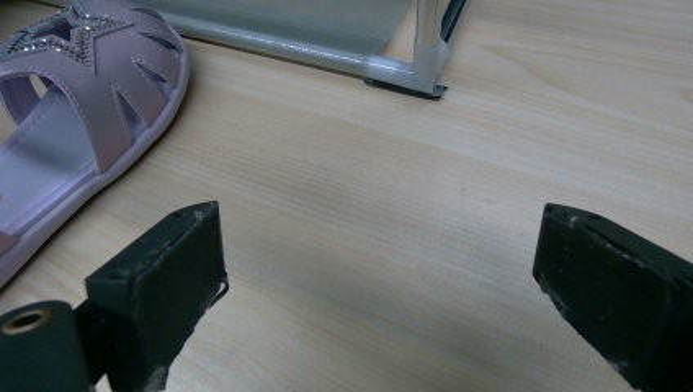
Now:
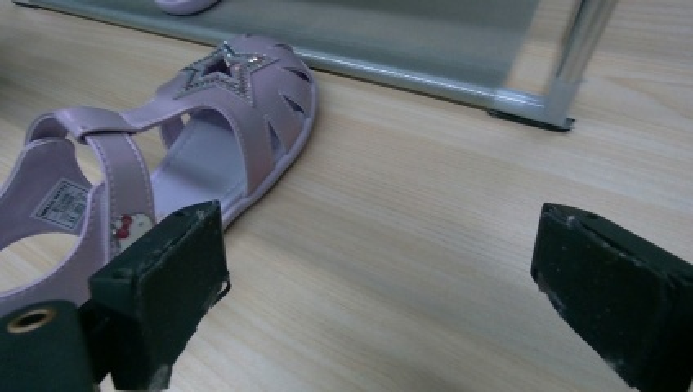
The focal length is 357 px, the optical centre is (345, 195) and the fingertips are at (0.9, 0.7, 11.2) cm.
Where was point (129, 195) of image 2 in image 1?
out of view
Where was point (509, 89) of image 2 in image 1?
[384, 56]
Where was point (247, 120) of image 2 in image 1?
[87, 88]
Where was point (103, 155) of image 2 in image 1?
out of view
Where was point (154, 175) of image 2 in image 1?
out of view
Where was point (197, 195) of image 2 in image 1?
[47, 175]
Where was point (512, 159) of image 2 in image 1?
[384, 128]
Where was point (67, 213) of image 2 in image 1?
out of view
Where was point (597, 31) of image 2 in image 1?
out of view
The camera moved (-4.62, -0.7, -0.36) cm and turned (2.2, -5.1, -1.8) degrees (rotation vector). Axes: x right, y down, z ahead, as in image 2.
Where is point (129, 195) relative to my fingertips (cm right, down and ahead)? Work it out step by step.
Match in image 1: out of view, so can't triangulate
Estimated depth ~ 12.4 cm
Right of the camera = (x - centre x) * depth / focal length = (129 - 345) * 12.4 / 357 = -7.5 cm
Down from the camera = (y - centre y) * depth / focal length = (195 - 195) * 12.4 / 357 = 0.0 cm
Offset = (right, down, depth) - fingertips = (-7.5, 0.0, 12.4) - (0.9, 0.7, 11.2) = (-8.4, -0.7, 1.2) cm
Between the fingers? no
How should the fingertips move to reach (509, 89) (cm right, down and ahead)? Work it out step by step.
Match in image 1: (384, 56)
Lens distortion: small
Corrected for the turn = (384, 56) rotated by (-2.2, 5.1, 1.8) degrees = (420, 71)
Shift in x = 420 - 509 = -89 px
Pixels from centre = 420 - 345 = 75 px
Depth = (focal length * move right - pixels from centre * move ahead) / shift = (357 * (-4.62) - 75 * (-0.36)) / (-89) = (-1649.34 - (-27)) / (-89) = -1622.34 / (-89) = 18.2 cm
Right of the camera = (x - centre x) * depth / focal length = (509 - 345) * 18.2 / 357 = 8.4 cm
Down from the camera = (y - centre y) * depth / focal length = (89 - 195) * 18.2 / 357 = -5.4 cm
Offset = (right, down, depth) - fingertips = (8.4, -5.4, 18.2) - (0.9, 0.7, 11.2) = (7.5, -6.1, 7.0) cm
Between the fingers? no
